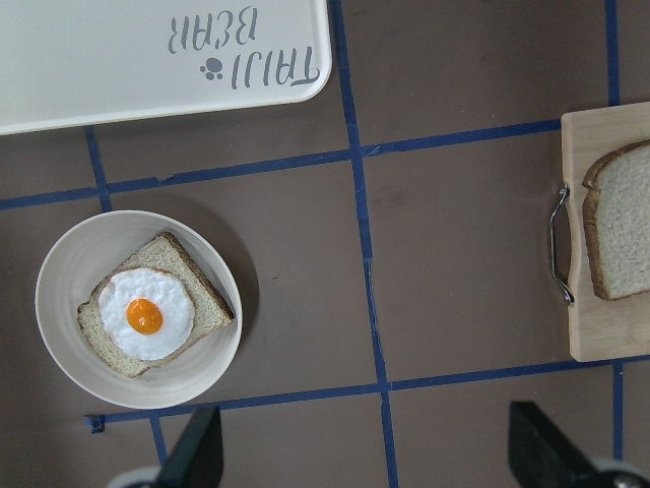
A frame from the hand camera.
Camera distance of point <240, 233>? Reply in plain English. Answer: It's about 17.9 inches away.
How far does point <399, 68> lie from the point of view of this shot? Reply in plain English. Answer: Estimated at 16.7 inches.
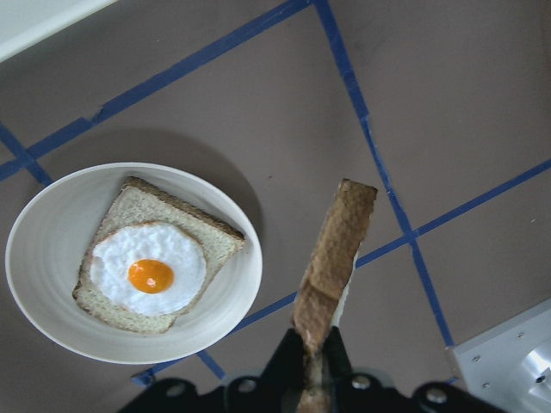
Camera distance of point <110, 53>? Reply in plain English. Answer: It's about 10.8 inches away.
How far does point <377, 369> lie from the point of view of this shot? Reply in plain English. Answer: Estimated at 18.8 inches.
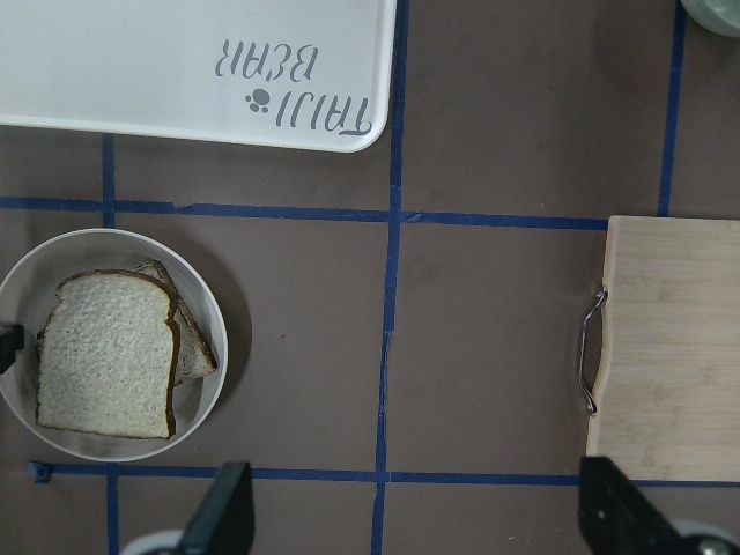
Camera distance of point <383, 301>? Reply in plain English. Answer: It's about 18.7 inches away.
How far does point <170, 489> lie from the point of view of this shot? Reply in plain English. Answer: Estimated at 19.3 inches.
